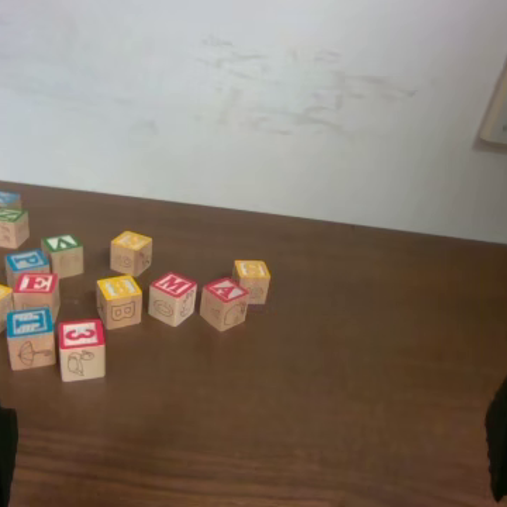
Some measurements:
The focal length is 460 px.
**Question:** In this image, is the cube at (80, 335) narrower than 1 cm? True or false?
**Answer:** false

